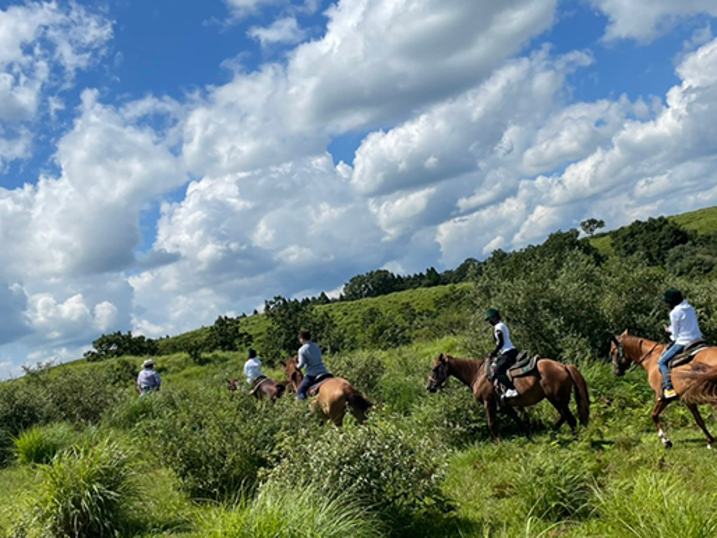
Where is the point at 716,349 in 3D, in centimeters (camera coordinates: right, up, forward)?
(560, -126, 964)

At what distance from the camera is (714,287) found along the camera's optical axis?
17.4 metres

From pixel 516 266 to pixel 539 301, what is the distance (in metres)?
5.59

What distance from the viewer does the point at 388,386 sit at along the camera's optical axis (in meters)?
15.9

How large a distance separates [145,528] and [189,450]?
3.80ft

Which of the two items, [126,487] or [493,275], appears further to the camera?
[493,275]

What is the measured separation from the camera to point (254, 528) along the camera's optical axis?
5446 mm

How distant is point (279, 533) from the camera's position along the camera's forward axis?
213 inches

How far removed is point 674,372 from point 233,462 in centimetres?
715

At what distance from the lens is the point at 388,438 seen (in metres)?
7.32

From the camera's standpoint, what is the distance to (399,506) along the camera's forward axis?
7022 mm

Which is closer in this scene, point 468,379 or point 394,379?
point 468,379

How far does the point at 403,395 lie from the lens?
50.6ft

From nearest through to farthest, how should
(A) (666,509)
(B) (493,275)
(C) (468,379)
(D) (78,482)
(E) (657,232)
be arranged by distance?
(A) (666,509)
(D) (78,482)
(C) (468,379)
(B) (493,275)
(E) (657,232)

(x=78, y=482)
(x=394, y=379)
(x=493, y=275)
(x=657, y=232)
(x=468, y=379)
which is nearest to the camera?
(x=78, y=482)

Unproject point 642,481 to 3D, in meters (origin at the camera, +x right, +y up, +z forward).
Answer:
(2.87, -2.15, 6.21)

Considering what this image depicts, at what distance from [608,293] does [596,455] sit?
27.9ft

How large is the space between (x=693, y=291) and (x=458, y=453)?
10.1m

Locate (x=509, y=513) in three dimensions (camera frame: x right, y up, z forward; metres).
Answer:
(1.71, -2.77, 7.04)

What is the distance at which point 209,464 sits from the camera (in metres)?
9.33

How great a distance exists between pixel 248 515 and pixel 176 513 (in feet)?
13.7

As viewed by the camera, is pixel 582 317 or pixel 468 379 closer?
pixel 468 379

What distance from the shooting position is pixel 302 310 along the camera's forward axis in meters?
41.7
